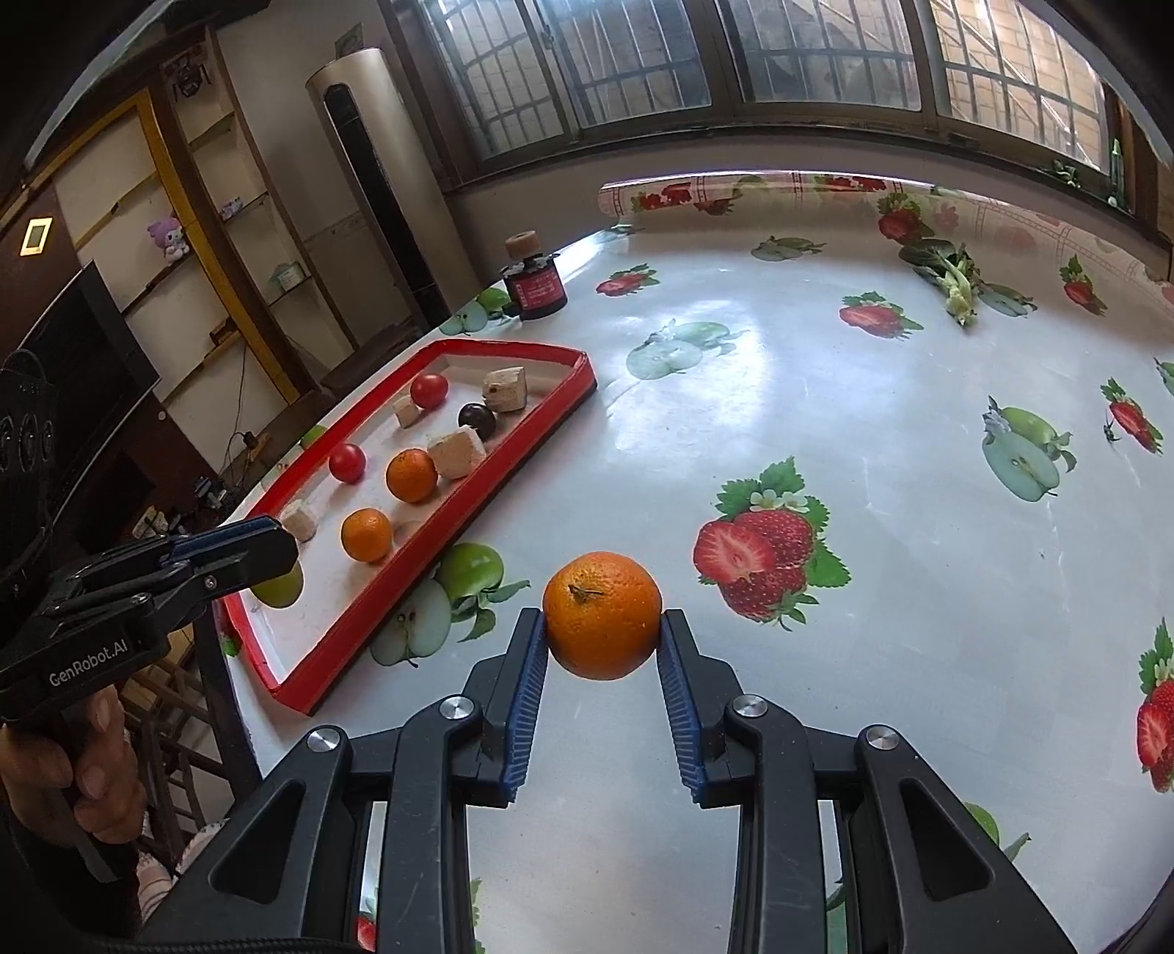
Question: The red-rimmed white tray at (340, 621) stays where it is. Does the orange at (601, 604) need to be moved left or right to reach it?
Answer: left

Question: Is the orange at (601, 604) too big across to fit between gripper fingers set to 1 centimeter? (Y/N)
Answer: Y.

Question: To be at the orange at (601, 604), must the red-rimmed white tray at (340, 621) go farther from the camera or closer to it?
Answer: closer

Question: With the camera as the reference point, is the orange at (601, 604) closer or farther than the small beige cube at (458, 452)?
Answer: closer

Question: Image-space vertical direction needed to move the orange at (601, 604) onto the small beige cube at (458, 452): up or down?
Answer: up

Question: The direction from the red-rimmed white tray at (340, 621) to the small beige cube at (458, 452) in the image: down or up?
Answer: up

